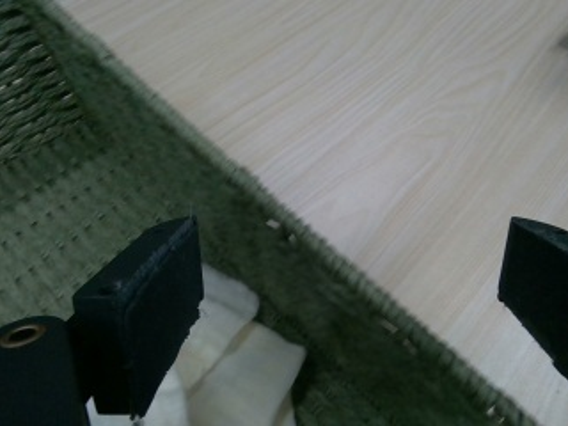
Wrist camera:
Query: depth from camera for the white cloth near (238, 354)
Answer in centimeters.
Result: 20.9 cm
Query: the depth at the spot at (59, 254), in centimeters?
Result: 25.5 cm
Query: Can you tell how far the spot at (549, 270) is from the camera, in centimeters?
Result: 7.5 cm
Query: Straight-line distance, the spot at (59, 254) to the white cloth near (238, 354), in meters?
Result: 0.135 m
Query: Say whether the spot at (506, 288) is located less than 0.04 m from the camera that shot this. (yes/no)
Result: no
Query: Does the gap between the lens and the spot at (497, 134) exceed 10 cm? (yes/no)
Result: yes
